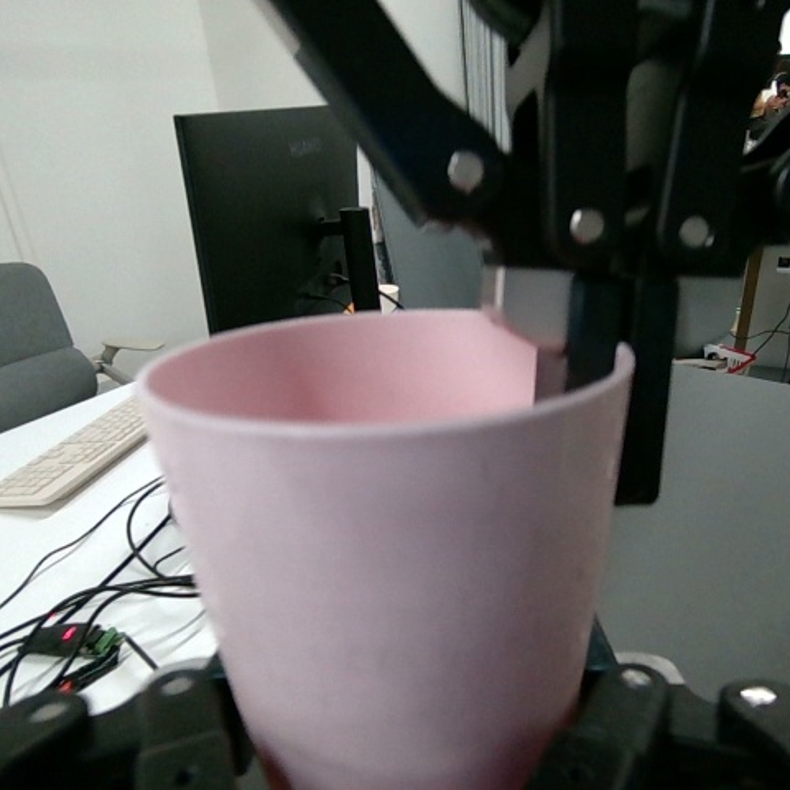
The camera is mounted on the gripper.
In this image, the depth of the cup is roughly 77 mm.
